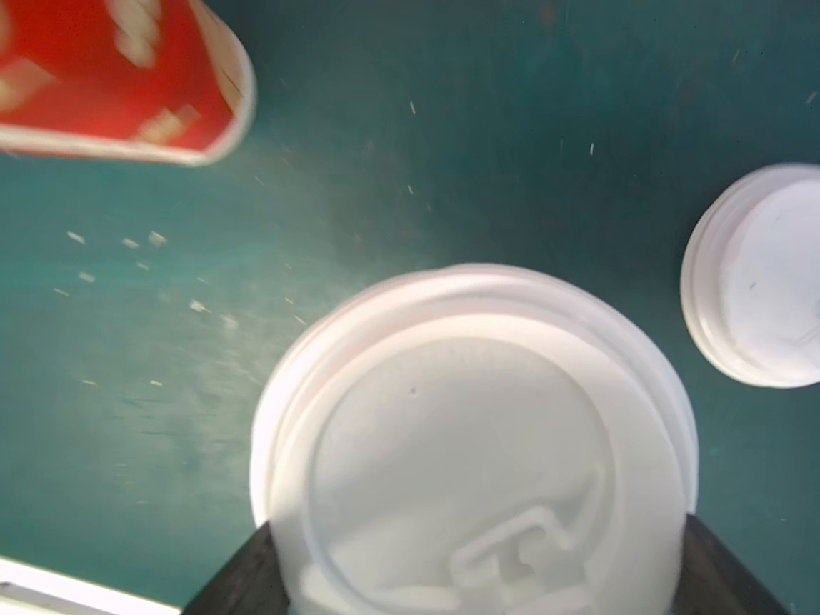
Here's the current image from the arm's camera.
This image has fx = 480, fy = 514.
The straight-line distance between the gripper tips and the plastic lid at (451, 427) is 1.1 inches.
